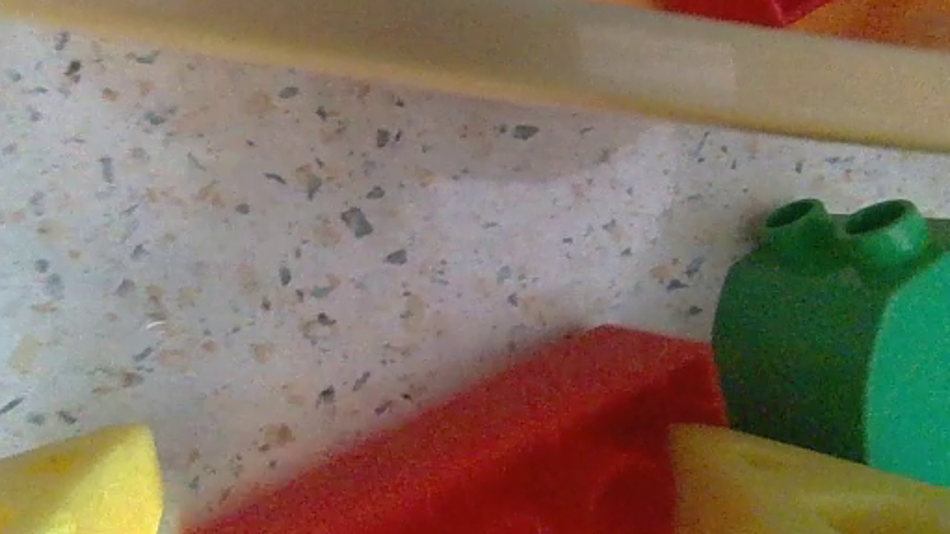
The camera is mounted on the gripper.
Taking error as where the robot ended minus where it should be, in image x increasing rightward: if it should be at the red lego at (467, 501) but ended at the green lego at (867, 341), is the error negative or positive?
Positive

With left and right reversed by mistake, which of the red lego at (467, 501) or the green lego at (867, 341) would be picked as 'the one on the right'?
The red lego

Calling sorted(objects, key=lambda o: o.y) on pixel coordinates with y pointing down, which is last, the red lego at (467, 501) or the green lego at (867, 341)?
The red lego

